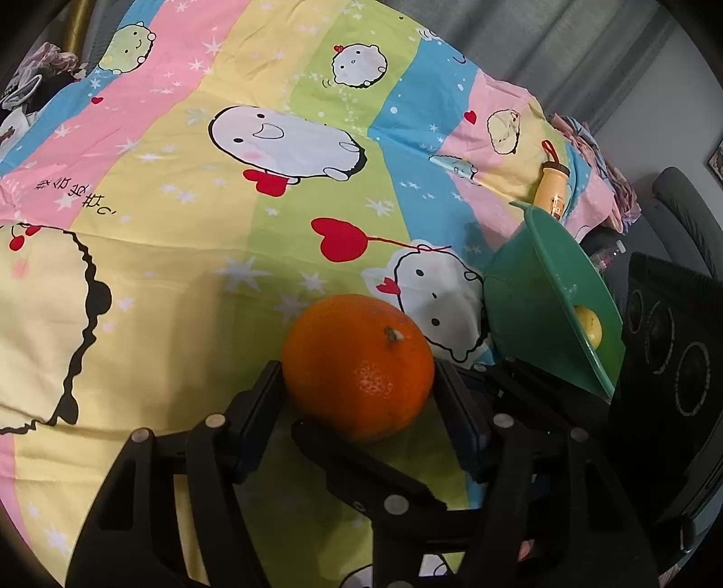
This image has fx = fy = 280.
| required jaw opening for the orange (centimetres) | 5.8 |
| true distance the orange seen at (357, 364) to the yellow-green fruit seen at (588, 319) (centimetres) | 27.2 |
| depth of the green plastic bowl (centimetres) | 15.0 |
